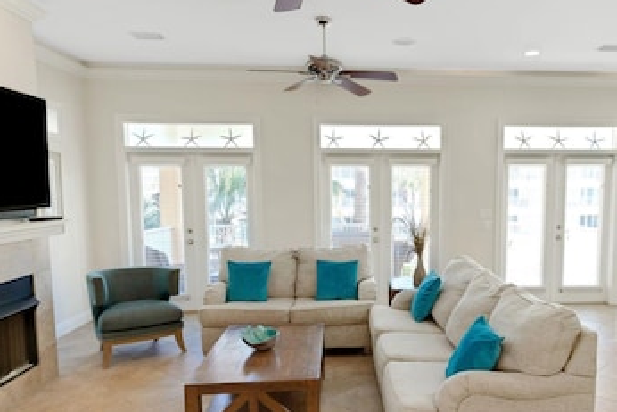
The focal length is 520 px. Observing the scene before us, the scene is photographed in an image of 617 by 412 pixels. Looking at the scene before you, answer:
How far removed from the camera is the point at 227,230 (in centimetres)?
669

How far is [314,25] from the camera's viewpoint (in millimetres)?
4659

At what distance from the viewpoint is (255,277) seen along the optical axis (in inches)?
200

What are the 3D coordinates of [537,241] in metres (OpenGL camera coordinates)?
(3.01, -0.46, -6.41)

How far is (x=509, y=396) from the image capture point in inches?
93.6

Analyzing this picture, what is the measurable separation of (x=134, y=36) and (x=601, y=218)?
5.75 metres

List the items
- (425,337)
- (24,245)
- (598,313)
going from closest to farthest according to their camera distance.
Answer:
1. (425,337)
2. (24,245)
3. (598,313)

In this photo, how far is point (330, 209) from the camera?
656 centimetres

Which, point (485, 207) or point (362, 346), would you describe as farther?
point (485, 207)

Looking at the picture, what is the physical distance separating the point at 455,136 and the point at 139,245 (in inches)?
161

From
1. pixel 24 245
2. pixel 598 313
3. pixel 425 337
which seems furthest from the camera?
pixel 598 313

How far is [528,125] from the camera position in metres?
6.29

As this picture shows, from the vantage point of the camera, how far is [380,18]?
173 inches

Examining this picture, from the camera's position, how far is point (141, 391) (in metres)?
4.10

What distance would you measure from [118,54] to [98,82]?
0.74m

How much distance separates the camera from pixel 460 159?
6349 mm

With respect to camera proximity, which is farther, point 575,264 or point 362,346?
point 575,264

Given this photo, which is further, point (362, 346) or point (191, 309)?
point (191, 309)

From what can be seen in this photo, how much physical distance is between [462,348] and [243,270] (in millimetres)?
2868

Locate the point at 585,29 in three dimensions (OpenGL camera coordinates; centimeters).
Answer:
(247, 157, -443)

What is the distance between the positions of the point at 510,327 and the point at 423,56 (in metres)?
3.74

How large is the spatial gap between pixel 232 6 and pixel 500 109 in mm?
3595

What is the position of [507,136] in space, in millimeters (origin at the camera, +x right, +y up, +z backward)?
(2545, 882, -6386)
